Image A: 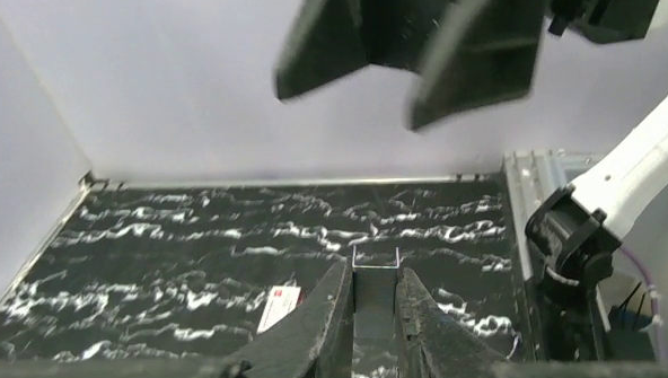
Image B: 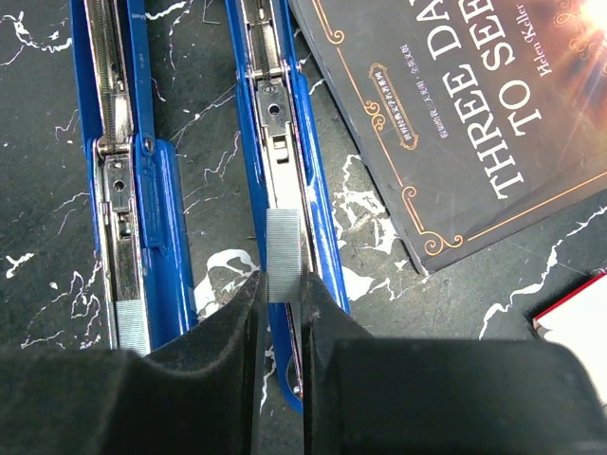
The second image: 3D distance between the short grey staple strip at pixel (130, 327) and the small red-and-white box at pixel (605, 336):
8in
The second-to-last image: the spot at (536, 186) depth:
28in
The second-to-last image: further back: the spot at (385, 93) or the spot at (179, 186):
the spot at (179, 186)
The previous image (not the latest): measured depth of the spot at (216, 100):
32in
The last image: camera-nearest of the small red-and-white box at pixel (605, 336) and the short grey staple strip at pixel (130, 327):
the short grey staple strip
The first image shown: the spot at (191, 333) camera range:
24in
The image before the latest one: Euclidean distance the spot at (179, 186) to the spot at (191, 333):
13in
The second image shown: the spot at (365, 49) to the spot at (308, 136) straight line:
2in
